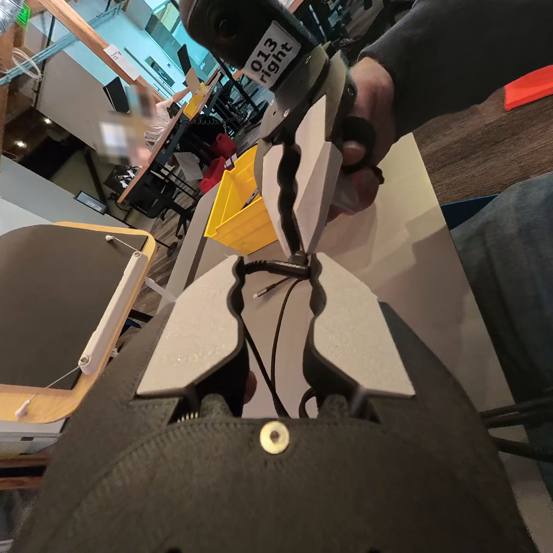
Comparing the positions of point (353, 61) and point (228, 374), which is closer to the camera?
point (228, 374)

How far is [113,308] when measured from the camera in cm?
36.7

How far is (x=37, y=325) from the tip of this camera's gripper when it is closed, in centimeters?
43.5

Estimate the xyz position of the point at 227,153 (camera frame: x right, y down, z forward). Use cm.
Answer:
(-72.0, -179.4, 338.0)

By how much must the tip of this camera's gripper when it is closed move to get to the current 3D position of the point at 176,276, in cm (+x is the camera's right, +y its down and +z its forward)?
(-32.5, 1.2, 61.1)

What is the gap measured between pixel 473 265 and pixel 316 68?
10.25 inches

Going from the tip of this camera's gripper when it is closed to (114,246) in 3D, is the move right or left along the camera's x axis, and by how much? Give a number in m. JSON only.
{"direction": "left", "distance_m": 0.315}

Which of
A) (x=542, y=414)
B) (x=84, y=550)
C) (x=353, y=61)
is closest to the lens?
(x=84, y=550)

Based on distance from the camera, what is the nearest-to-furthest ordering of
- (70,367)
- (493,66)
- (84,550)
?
(84,550)
(493,66)
(70,367)

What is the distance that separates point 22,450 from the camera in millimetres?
2991

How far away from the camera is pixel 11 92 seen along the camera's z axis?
4.539 metres

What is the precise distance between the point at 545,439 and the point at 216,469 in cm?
24.3

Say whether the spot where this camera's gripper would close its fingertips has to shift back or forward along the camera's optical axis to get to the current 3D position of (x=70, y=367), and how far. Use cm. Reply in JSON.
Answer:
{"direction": "forward", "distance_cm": 18.7}

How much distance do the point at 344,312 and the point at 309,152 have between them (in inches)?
4.10

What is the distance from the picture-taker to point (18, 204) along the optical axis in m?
4.573

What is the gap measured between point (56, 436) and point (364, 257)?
4.252 metres

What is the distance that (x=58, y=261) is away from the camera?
42.3cm

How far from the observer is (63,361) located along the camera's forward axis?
0.333 metres

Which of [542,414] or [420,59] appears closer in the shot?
[542,414]

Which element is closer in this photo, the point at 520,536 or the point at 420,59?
the point at 520,536

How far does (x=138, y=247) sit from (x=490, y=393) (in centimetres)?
53.5

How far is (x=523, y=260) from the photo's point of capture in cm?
22.9

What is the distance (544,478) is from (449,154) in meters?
1.325

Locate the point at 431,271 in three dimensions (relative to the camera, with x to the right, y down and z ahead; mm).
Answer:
(164, -5, 246)

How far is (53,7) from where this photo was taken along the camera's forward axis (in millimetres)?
2946

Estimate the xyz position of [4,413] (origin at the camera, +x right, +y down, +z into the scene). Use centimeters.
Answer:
(-35.3, 17.8, 30.1)

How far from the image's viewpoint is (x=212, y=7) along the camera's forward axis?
14.0 centimetres
